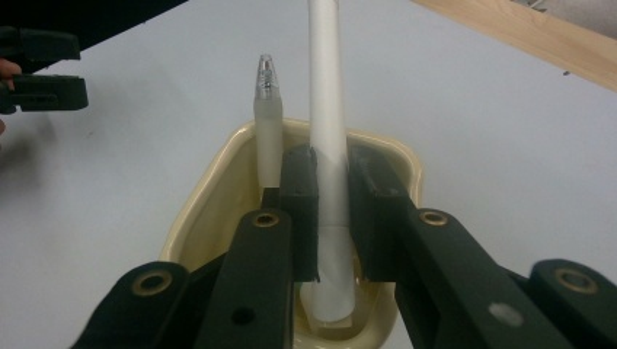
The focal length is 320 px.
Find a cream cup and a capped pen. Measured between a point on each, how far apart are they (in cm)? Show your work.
Cream cup: pixel (219, 189), depth ≈ 13.2 cm
Capped pen: pixel (268, 124), depth ≈ 13.0 cm
Gap across the image ≈ 3.4 cm
Depth gap = 13.2 − 13.0 = 0.2 cm
Distance = √(gap across the image² + depth gap²) = √(3.4² + 0.2²) = 3.4 cm
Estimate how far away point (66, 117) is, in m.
0.316
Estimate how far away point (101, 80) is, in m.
0.342
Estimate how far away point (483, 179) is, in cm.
22.9
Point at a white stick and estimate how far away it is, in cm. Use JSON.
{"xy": [325, 109], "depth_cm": 10.9}
